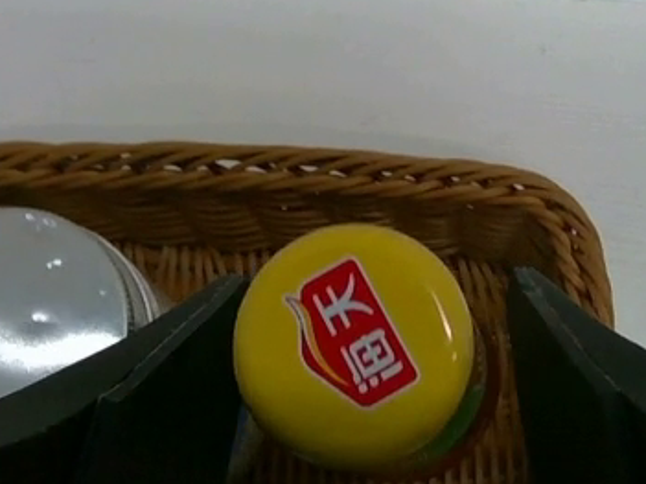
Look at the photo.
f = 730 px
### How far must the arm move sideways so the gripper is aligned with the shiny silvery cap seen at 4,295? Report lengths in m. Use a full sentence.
To line the gripper up with the shiny silvery cap seen at 4,295, it needs to move 0.07 meters left.

